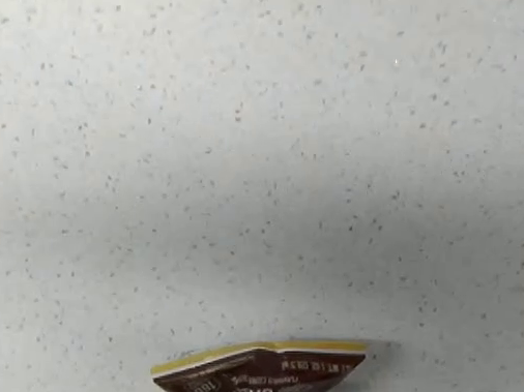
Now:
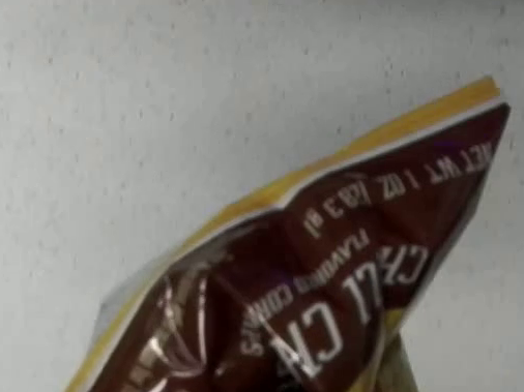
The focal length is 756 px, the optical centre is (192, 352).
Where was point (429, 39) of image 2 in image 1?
[459, 286]
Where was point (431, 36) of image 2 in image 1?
[461, 283]
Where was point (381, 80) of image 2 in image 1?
[416, 317]
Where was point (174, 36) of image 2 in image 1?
[232, 265]
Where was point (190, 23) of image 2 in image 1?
[248, 255]
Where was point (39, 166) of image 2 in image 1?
[82, 373]
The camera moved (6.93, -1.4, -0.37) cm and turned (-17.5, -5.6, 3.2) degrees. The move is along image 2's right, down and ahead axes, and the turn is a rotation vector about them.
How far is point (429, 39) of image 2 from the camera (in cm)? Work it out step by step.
Match in image 1: (459, 286)
Lens distortion: small
Corrected for the turn = (459, 286) rotated by (17.5, 5.6, -3.2) degrees = (561, 11)
Disparity in x = 561 − 429 = 132 px
Pixels from centre = 561 − 192 = 369 px
Depth = (focal length × move right − pixels from centre × move ahead) ÷ disparity = (756 × 6.93 − 369 × (-0.37)) ÷ 132 = (5239.08 − (-136.53)) ÷ 132 = 5375.61 ÷ 132 = 40.7 cm
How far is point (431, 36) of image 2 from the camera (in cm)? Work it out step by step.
Match in image 1: (461, 283)
Lens distortion: small
Corrected for the turn = (461, 283) rotated by (17.5, 5.6, -3.2) degrees = (564, 7)
Disparity in x = 564 − 431 = 133 px
Pixels from centre = 564 − 192 = 372 px
Depth = (focal length × move right − pixels from centre × move ahead) ÷ disparity = (756 × 6.93 − 372 × (-0.37)) ÷ 133 = (5239.08 − (-137.64)) ÷ 133 = 5376.72 ÷ 133 = 40.4 cm
